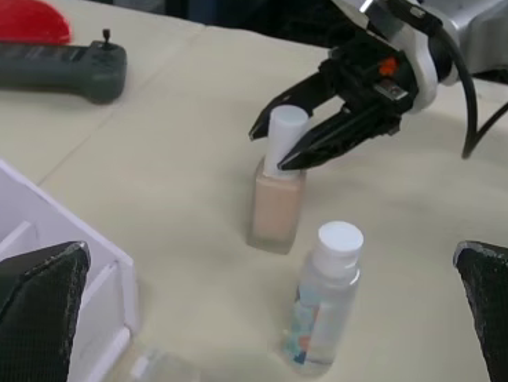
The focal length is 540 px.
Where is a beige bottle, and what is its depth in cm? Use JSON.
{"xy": [280, 188], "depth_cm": 36.7}
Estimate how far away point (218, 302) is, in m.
0.361
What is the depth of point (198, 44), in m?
0.671
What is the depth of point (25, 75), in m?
0.526
